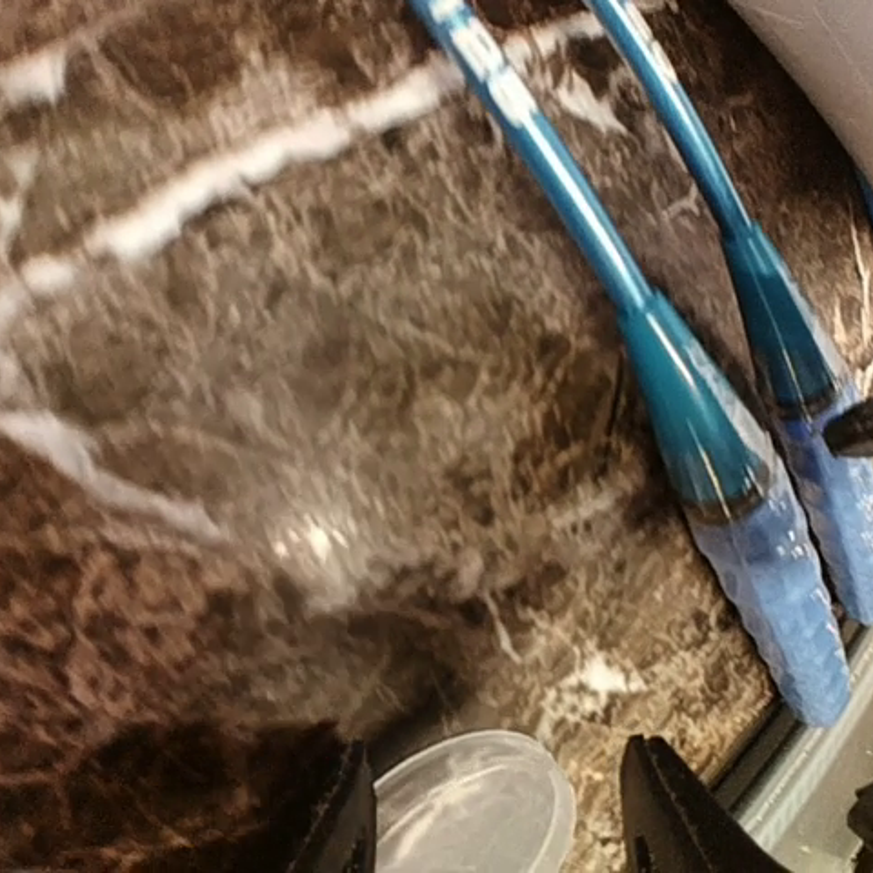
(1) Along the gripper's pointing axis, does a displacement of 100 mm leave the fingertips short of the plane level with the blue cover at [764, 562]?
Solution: No
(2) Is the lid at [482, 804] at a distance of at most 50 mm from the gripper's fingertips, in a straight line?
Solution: Yes
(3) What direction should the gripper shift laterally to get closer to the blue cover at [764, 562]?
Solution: Right
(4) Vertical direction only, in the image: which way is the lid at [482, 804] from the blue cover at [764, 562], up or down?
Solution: Down
